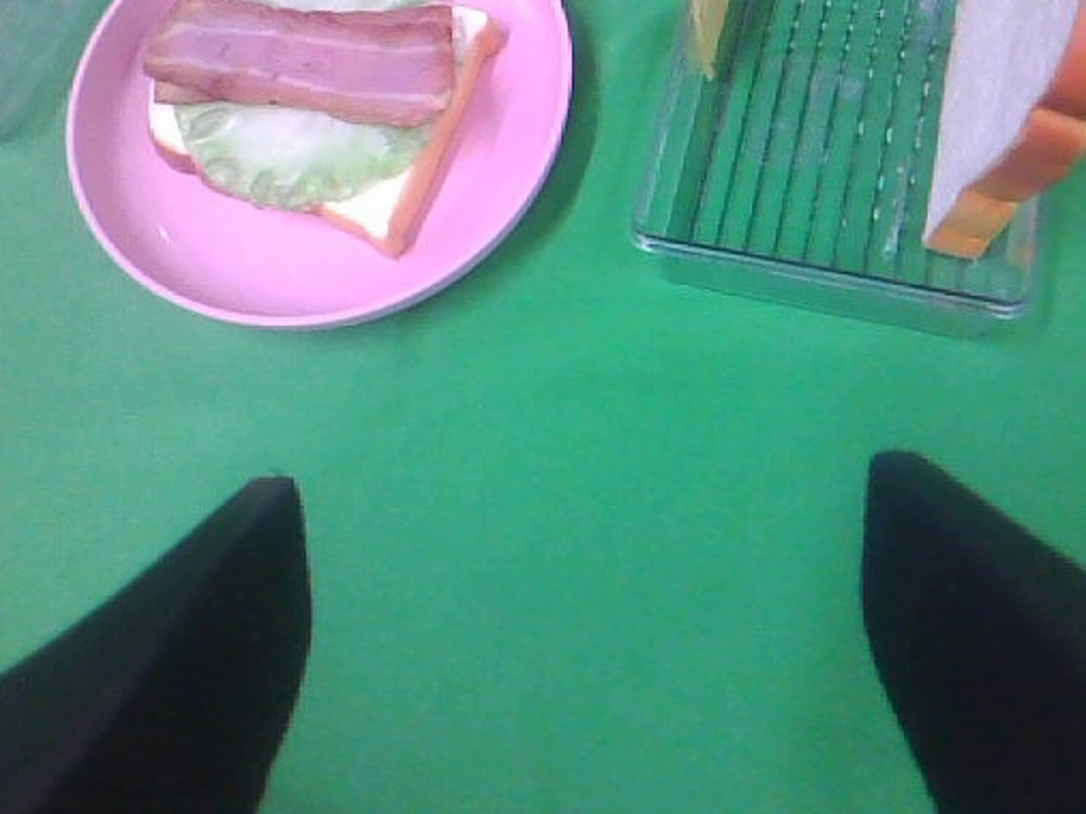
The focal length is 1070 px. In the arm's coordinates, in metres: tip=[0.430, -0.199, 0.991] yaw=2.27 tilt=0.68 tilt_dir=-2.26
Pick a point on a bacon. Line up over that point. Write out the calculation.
Bacon: pixel (360, 65)
Going straight down, the gripper lands at: (659, 575)
Offset right in the picture ~ -0.114 m
Offset up in the picture ~ 0.195 m
Picture right, in the arm's axes = (cos(yaw), sin(yaw)) = (cos(2.27), sin(2.27)) = (-0.644, 0.765)
Picture up, in the arm's axes = (-sin(yaw), cos(yaw)) = (-0.765, -0.644)
Move = offset right * picture right + offset up * picture up = -0.114 * (-0.644, 0.765) + 0.195 * (-0.765, -0.644) = (-0.076, -0.213) m
Goal = tip + move = (0.430, -0.199) + (-0.076, -0.213) = (0.354, -0.412) m
Distance to move = sqrt((-0.076)**2 + (-0.213)**2) = 0.226 m
Already lined up (within 0.02 m)? 0.226 >= 0.02, so no
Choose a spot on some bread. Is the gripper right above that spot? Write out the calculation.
Bread: pixel (1054, 16)
Going straight down, the gripper lands at: (659, 575)
Offset right in the picture ~ 0.117 m
Offset up in the picture ~ 0.149 m
Picture right, in the arm's axes = (cos(yaw), sin(yaw)) = (cos(2.27), sin(2.27)) = (-0.644, 0.765)
Picture up, in the arm's axes = (-sin(yaw), cos(yaw)) = (-0.765, -0.644)
Move = offset right * picture right + offset up * picture up = 0.117 * (-0.644, 0.765) + 0.149 * (-0.765, -0.644) = (-0.189, -0.006) m
Goal = tip + move = (0.430, -0.199) + (-0.189, -0.006) = (0.241, -0.205) m
Distance to move = sqrt((-0.189)**2 + (-0.006)**2) = 0.189 m
Lined up (within 0.02 m)? 0.189 >= 0.02, so no
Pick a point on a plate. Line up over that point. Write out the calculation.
Plate: pixel (228, 258)
Going straight down, the gripper lands at: (659, 575)
Offset right in the picture ~ -0.169 m
Offset up in the picture ~ 0.122 m
Picture right, in the arm's axes = (cos(yaw), sin(yaw)) = (cos(2.27), sin(2.27)) = (-0.644, 0.765)
Picture up, in the arm's axes = (-sin(yaw), cos(yaw)) = (-0.765, -0.644)
Move = offset right * picture right + offset up * picture up = -0.169 * (-0.644, 0.765) + 0.122 * (-0.765, -0.644) = (0.016, -0.208) m
Goal = tip + move = (0.430, -0.199) + (0.016, -0.208) = (0.446, -0.407) m
Distance to move = sqrt(0.016**2 + (-0.208)**2) = 0.209 m
Already lined up (within 0.02 m)? 0.209 >= 0.02, so no
